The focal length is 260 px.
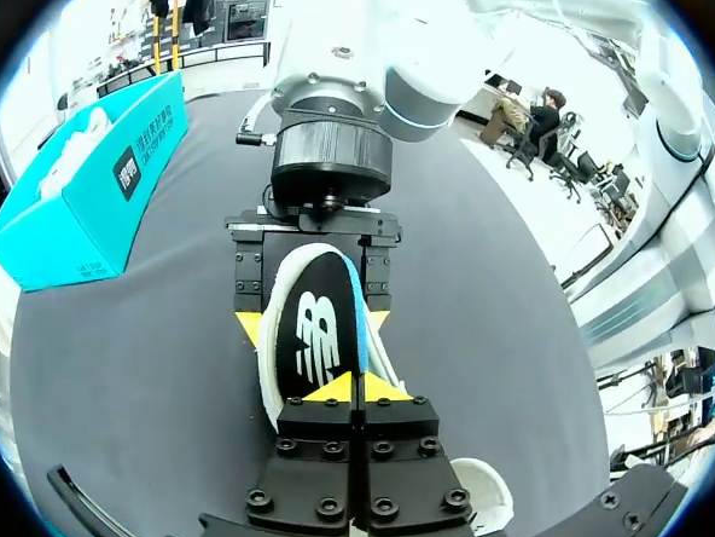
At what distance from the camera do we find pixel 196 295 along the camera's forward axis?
8.74 inches

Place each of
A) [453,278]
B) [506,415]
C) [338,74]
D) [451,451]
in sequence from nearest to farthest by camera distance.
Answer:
[338,74] → [451,451] → [506,415] → [453,278]

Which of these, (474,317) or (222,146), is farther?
(222,146)

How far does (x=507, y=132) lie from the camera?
8.199ft

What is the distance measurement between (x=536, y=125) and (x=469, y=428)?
3.196 m

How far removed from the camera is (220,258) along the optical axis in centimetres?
25.1

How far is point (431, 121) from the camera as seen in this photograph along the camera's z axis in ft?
0.826

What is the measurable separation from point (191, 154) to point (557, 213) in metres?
3.307

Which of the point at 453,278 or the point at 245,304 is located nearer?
the point at 245,304

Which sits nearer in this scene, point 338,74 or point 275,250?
point 338,74

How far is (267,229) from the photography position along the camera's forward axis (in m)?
0.175

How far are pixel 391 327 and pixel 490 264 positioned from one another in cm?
19.1

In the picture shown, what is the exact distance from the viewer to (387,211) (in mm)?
343

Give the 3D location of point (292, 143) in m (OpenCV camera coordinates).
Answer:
(-0.031, -0.061, 0.111)

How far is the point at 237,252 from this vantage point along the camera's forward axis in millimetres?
171

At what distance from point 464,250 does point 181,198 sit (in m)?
0.403

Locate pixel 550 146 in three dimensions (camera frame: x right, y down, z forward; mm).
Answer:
(2394, -1542, 2241)

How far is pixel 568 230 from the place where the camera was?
2153mm

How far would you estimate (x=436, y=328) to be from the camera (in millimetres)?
260

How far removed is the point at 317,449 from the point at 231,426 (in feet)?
0.522

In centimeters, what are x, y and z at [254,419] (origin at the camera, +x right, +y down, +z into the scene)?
(-8.8, 12.6, 17.6)

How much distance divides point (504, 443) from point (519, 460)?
0.128 feet

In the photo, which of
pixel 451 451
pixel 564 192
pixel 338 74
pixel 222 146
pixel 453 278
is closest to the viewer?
pixel 338 74
